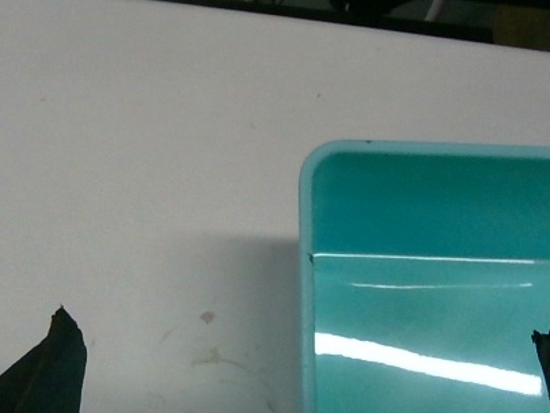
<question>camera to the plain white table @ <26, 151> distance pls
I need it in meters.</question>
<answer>That's 0.27m.</answer>
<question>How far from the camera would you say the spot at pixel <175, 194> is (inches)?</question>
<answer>The camera is 10in from the spot at pixel <175, 194>.</answer>
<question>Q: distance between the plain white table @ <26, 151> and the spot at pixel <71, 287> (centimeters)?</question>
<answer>Close to 7cm.</answer>
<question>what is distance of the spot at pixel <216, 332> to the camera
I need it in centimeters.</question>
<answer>It's about 24cm away.</answer>
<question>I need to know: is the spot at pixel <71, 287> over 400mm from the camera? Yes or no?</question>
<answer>No</answer>
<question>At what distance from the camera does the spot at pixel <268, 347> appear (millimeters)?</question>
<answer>I'd say 239mm.</answer>
